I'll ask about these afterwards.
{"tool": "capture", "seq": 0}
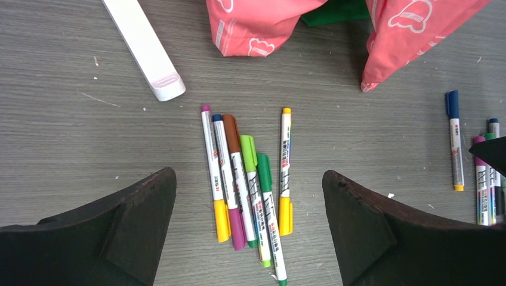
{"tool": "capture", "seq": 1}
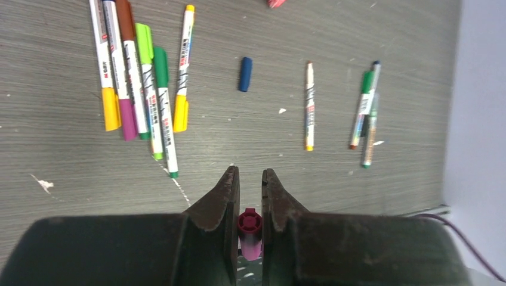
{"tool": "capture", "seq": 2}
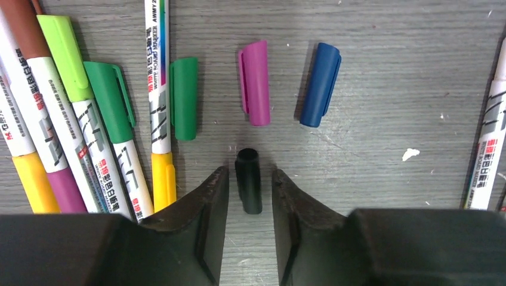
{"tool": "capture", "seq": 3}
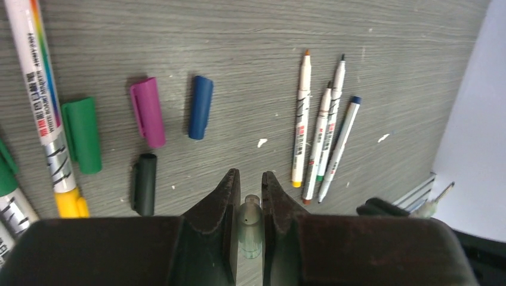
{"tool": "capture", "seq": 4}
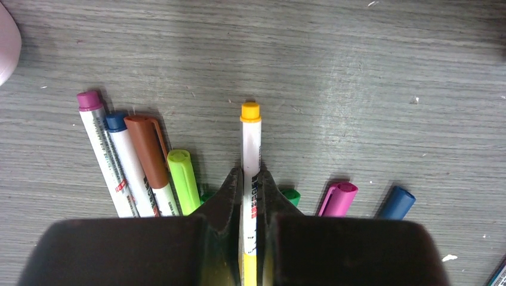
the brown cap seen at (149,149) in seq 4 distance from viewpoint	0.131 m.
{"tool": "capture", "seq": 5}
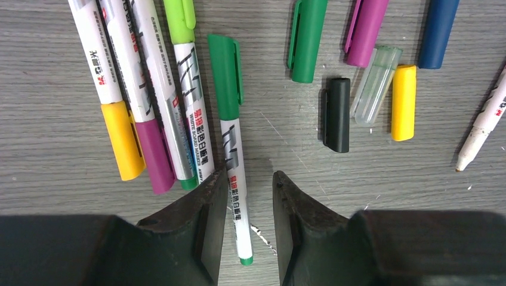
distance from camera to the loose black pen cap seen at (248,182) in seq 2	0.142 m.
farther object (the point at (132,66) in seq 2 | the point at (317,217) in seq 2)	The point at (132,66) in seq 2.
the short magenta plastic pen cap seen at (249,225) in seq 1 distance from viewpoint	0.110 m.
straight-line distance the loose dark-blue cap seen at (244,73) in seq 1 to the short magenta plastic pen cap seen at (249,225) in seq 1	0.244 m.
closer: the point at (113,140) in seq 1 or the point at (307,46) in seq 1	The point at (113,140) in seq 1.
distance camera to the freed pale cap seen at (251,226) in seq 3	0.110 m.
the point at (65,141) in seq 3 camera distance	0.130 m.
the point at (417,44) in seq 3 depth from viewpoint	0.340 m.
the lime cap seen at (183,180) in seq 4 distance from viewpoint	0.138 m.
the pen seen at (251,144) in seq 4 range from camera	0.129 m.
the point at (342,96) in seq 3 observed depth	0.276 m.
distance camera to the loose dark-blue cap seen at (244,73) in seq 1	0.321 m.
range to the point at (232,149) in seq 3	0.207 m.
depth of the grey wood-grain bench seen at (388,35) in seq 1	0.472 m.
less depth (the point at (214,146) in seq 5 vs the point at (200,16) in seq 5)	The point at (200,16) in seq 5.
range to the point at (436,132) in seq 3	0.509 m.
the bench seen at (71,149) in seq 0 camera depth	0.241 m.
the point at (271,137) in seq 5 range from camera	0.150 m.
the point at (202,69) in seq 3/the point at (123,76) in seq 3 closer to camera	The point at (123,76) in seq 3.
